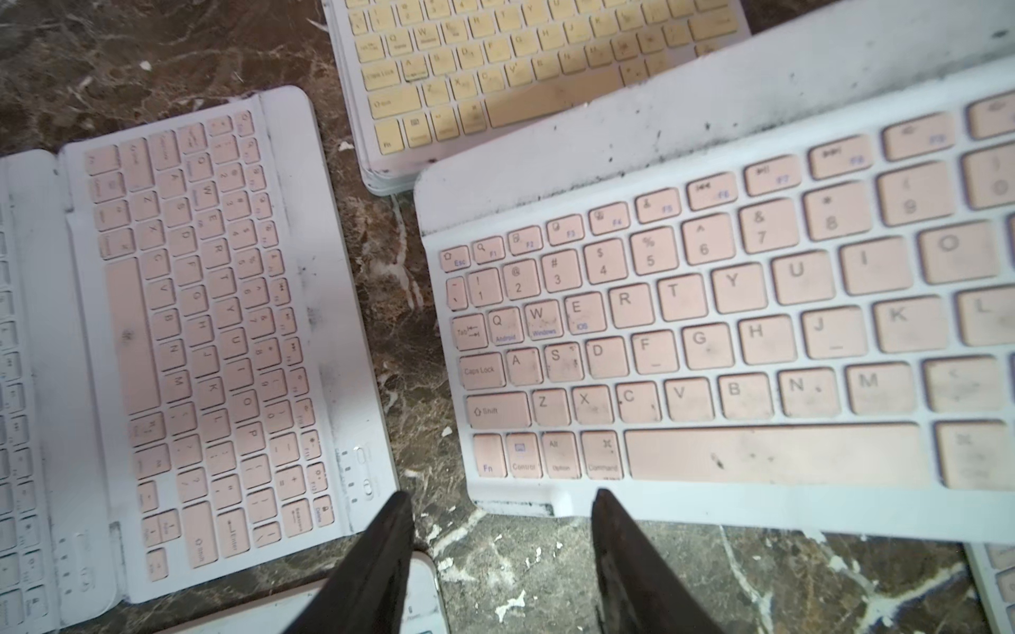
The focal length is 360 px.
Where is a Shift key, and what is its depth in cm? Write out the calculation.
Pixel: (396, 100)
Endpoints: (370, 106), (418, 95)
Apparent size = √((418 - 370)² + (106 - 95)²) = 49 px
True size ≈ 2.9 cm
Distance = focal length · true size / apparent size = 360 · 2.9 / 49 = 21.3 cm
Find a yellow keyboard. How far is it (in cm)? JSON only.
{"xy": [452, 69], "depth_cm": 21.6}
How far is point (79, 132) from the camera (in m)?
0.215
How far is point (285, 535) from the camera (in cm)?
19.1
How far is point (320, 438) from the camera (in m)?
0.198
